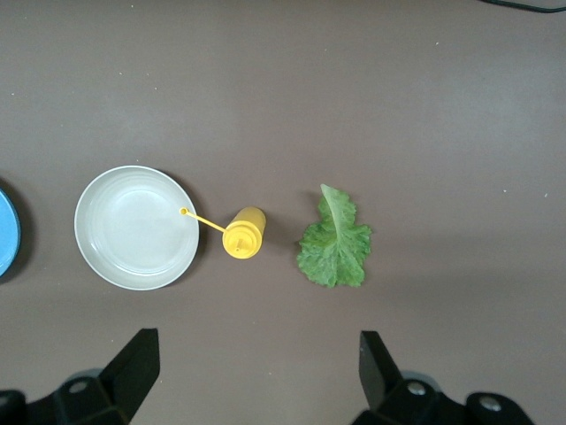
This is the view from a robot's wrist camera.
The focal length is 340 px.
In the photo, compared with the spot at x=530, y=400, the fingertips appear higher.
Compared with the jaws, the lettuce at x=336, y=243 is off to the right.
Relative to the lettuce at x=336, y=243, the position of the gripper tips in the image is lower.
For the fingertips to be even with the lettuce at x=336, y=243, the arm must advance 0.364 meters.
